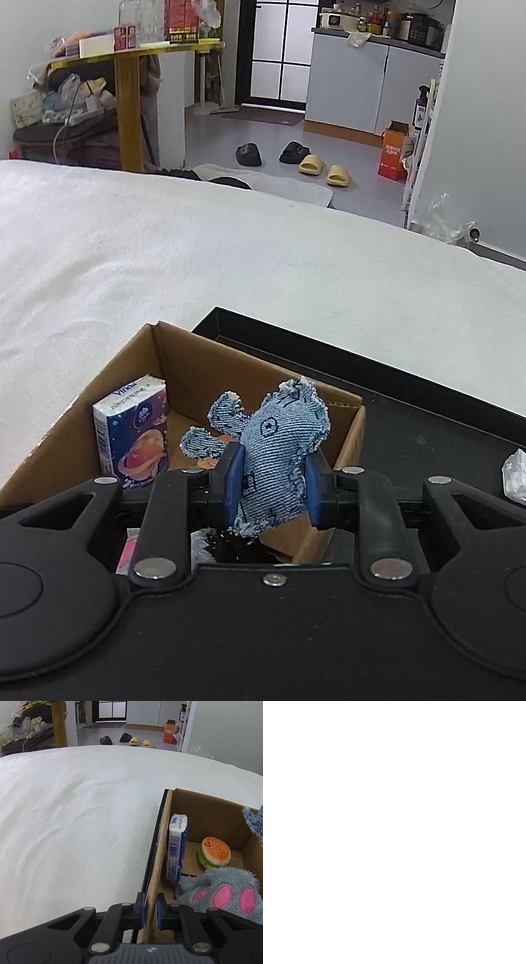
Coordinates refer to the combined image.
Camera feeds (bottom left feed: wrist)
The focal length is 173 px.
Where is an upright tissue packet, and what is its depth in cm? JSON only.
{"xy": [177, 847], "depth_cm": 19.7}
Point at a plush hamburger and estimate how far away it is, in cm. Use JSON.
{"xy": [216, 851], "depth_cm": 24.3}
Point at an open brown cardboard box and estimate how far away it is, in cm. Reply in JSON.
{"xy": [221, 812], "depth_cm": 24.0}
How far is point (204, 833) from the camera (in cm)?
27.7
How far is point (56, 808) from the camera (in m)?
0.342
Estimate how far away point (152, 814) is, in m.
0.348
